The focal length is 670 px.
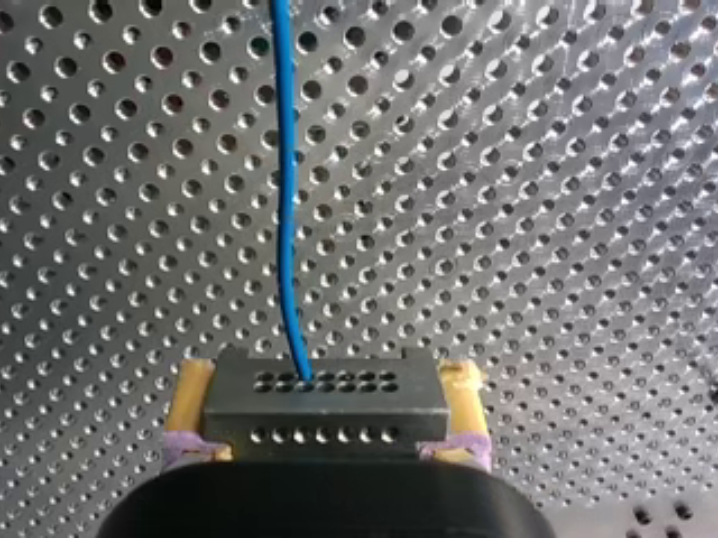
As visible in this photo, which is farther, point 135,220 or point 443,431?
point 135,220

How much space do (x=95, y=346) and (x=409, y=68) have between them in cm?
22.0

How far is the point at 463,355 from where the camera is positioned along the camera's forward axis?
39.0 cm

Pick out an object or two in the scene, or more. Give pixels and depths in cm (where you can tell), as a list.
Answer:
- blue cable (288, 191)
- grey connector block (324, 411): 11.1 cm

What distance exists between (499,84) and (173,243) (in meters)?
0.17

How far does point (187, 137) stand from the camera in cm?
29.9

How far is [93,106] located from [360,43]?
11.7cm

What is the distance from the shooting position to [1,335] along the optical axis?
0.35m

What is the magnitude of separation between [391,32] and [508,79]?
56 millimetres

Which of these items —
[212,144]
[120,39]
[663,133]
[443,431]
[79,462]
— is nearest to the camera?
[443,431]

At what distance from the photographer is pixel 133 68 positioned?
0.919 feet

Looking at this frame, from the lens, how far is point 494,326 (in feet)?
1.25

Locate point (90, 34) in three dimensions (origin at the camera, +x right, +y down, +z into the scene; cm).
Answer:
(-10.8, -9.5, 27.1)

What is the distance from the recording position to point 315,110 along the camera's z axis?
299 mm

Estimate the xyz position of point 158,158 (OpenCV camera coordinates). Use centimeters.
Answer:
(-9.1, -5.0, 30.3)

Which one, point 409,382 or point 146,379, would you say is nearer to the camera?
point 409,382

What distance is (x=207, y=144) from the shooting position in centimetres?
30.2

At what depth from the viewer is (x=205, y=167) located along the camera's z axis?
310 millimetres
